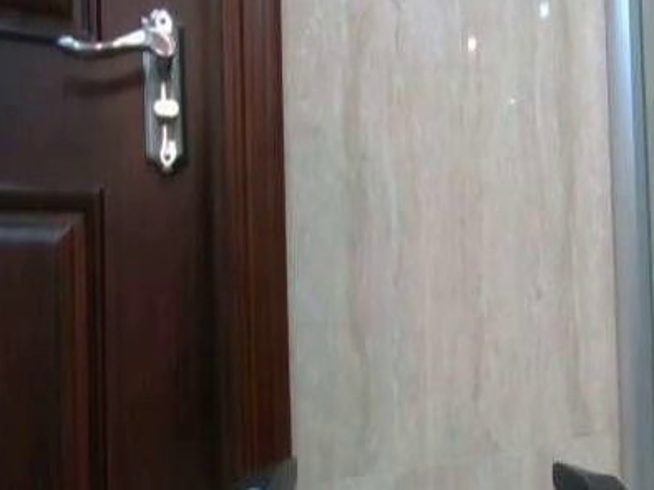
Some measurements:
(1) From the camera's point of view, how much farther is the surface at [605, 77] than the surface at [48, 122]?
A) 12.0 inches
B) 4.3 inches
C) 7.2 inches
D) 20.1 inches
Solution: B
(2) distance camera the surface at [34, 480]
A) 46.5 inches
B) 24.7 inches
Solution: B
(3) If I drew a straight line from the surface at [329, 266] to the surface at [48, 122], how long would it be?
A) 3.9 inches
B) 7.2 inches
C) 13.4 inches
Solution: C
(4) how far away is the surface at [402, 367] from the camera in this shot
A) 5.3 inches
B) 11.6 inches
C) 25.2 inches
Solution: C
(5) What's the spatial distance between the surface at [34, 480] and the surface at [122, 251]?
A) 3.0 inches
B) 8.4 inches
C) 1.8 inches
D) 5.0 inches
Solution: B
(6) How far apart are the surface at [605, 77] and the surface at [176, 311] in real space, point to point?
A) 25.7 inches
B) 44.0 inches
C) 75.4 inches
D) 129.0 inches
Solution: A
